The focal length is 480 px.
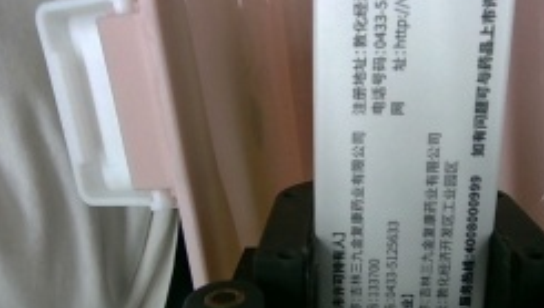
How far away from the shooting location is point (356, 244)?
0.08 m

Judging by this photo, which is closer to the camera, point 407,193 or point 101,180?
point 407,193

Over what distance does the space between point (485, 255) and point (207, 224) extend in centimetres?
5.0

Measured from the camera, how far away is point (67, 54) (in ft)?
0.39

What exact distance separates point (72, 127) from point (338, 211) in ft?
0.24

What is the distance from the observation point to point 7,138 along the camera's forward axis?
0.22m

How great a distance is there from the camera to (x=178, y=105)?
3.75 inches

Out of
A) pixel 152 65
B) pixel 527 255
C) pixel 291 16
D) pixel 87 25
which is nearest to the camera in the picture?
pixel 527 255

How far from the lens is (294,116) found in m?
0.22

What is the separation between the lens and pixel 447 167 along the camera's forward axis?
7.7 cm

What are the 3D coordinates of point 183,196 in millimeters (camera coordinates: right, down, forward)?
(-16, 8, 95)

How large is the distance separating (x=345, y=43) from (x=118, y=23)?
0.138 ft

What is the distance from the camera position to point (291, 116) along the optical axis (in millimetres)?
217

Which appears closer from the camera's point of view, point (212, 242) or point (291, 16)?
point (212, 242)

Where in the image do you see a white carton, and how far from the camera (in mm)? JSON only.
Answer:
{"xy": [409, 89], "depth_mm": 76}

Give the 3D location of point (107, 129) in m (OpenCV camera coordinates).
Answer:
(-0.037, -0.005, 0.119)

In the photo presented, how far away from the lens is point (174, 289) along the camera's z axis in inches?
11.83
